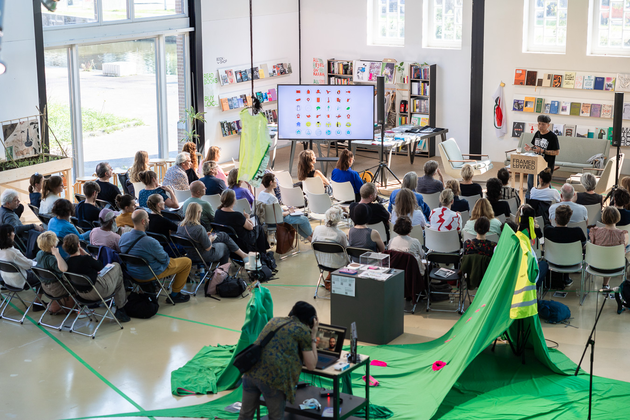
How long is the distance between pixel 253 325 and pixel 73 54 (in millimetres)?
7826

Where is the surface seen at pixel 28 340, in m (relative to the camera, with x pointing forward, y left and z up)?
(6.60, 2.77, -1.26)

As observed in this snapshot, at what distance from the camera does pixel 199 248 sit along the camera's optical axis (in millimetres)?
7629

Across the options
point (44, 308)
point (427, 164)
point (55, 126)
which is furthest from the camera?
point (55, 126)

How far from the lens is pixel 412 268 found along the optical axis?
699cm

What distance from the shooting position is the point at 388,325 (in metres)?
6.41

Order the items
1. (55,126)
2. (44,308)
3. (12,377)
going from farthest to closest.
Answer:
(55,126) → (44,308) → (12,377)

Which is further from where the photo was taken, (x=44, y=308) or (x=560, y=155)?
(x=560, y=155)

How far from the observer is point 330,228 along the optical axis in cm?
740

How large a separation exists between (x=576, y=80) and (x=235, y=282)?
837 cm

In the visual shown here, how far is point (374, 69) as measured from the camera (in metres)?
14.8

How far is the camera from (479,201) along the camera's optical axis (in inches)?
289

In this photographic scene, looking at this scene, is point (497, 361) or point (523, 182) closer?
point (497, 361)

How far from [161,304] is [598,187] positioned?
7.11 metres

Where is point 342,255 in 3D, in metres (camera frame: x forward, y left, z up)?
(7.30, -0.30, -0.49)

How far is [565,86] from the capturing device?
12.9m

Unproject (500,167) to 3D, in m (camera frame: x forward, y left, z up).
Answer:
(13.77, -3.73, 0.85)

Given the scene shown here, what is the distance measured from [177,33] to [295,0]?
364 cm

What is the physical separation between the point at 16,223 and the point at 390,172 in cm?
630

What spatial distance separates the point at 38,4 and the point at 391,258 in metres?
7.22

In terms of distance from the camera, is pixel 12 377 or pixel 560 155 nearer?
pixel 12 377

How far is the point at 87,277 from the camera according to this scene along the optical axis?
6.34 meters

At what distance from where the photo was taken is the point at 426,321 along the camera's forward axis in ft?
22.8
